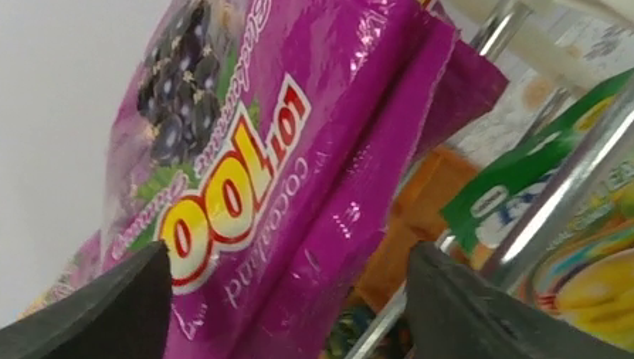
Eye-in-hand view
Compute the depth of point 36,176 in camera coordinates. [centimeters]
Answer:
~63.4 cm
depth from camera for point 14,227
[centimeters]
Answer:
~66.9 cm
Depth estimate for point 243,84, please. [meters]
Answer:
~0.163 m
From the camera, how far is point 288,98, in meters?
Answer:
~0.146 m
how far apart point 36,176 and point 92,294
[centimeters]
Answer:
~58.9 cm
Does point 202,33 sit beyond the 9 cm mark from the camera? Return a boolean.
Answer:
true
